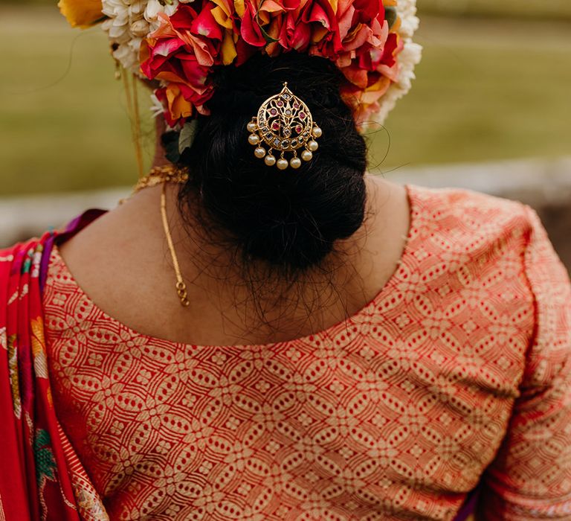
### Depth ordering question: the gold hair ornament in front of the surface at (549, 406) relative to the camera? Write 1 for yes and 0 for no.
1

### Estimate the distance from the camera to the surface at (514, 248). Answer in inches.
39.1

### How far is the surface at (156, 327) from me, looking through this camera (inches)?
35.1

### From this vantage point, how far off is the surface at (57, 305) (inches)?
35.2

